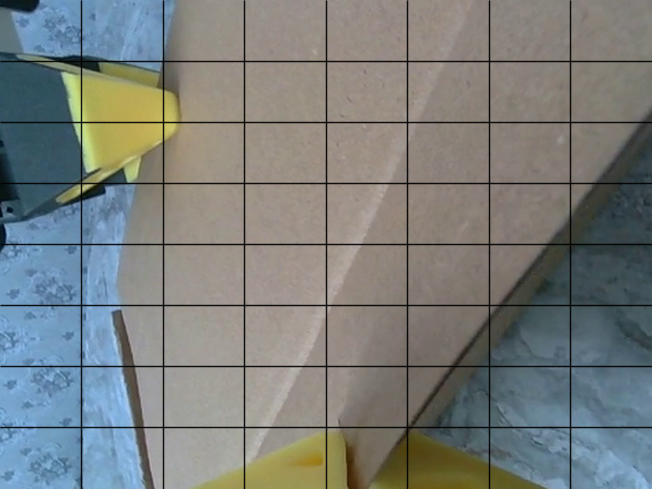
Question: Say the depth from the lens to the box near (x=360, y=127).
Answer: Approx. 11.4 centimetres.

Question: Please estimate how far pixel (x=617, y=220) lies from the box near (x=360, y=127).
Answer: Approx. 5.9 centimetres.

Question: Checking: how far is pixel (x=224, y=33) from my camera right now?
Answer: Approx. 17.6 centimetres.

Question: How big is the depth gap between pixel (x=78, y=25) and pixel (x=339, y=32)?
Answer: Approx. 61.1 centimetres.

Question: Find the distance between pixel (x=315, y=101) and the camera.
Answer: Approx. 12.9 centimetres.

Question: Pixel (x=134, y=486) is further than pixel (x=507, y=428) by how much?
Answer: Approx. 32.0 centimetres.

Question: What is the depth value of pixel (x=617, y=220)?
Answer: Approx. 11.2 centimetres.

